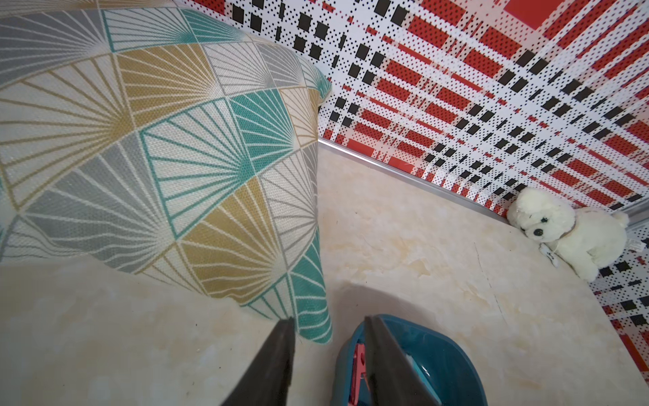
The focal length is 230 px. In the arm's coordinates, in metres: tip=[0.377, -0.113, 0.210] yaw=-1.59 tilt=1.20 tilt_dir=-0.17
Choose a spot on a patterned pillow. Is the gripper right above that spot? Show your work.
Patterned pillow: pixel (157, 157)
Spot straight below the gripper: (255, 376)
Gap right in the image ≈ -0.110 m
Gap up in the image ≈ 0.098 m
Image right, in the arm's axes = (cos(yaw), sin(yaw)) = (cos(-1.59), sin(-1.59)) = (-0.019, -1.000)
Image up, in the arm's axes = (-sin(yaw), cos(yaw)) = (1.000, -0.019)
Move = gap right × image right + gap up × image up = -0.110 × (-0.019, -1.000) + 0.098 × (1.000, -0.019) = (0.100, 0.108) m
Target = tip + move = (0.377, -0.113) + (0.100, 0.108) = (0.477, -0.005) m
Distance to move = √(0.100² + 0.108²) = 0.147 m
Lined up (within 0.02 m)? 0.147 ≥ 0.02, so no
